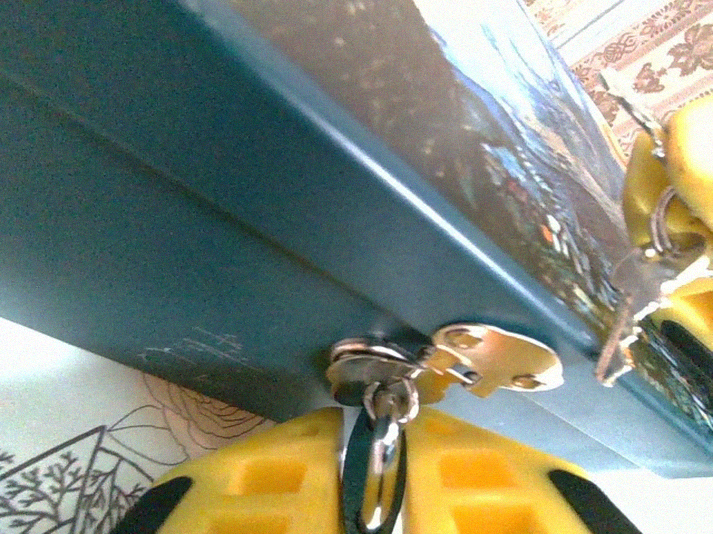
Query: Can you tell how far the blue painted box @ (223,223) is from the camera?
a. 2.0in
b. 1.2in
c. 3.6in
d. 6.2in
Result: a
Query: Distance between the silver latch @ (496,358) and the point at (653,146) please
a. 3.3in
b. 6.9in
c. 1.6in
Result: c
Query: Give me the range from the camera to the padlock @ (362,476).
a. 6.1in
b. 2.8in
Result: b
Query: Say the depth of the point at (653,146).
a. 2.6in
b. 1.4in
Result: a
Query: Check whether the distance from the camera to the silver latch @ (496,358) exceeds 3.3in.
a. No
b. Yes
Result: a
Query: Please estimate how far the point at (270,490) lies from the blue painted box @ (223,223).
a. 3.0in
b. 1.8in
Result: b
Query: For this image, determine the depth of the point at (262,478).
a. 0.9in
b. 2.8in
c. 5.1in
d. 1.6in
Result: b
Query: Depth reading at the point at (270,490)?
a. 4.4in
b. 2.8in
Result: b
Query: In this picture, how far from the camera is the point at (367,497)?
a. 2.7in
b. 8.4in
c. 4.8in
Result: a
